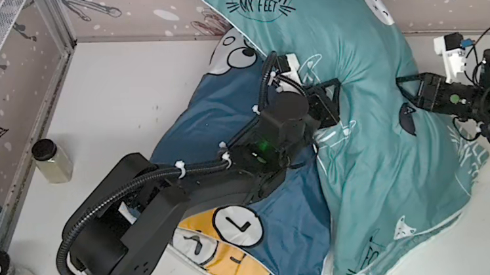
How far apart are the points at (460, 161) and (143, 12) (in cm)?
82.8
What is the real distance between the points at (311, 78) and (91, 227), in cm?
45.5
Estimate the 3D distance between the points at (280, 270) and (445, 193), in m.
0.342
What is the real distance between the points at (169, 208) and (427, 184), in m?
0.526
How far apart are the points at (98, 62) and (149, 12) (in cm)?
18.3
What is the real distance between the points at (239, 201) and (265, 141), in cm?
9.9
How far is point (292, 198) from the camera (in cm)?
84.2
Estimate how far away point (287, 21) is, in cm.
86.2
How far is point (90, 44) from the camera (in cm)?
124.9
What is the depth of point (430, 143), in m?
0.859
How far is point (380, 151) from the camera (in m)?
0.815
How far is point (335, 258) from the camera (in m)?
0.828
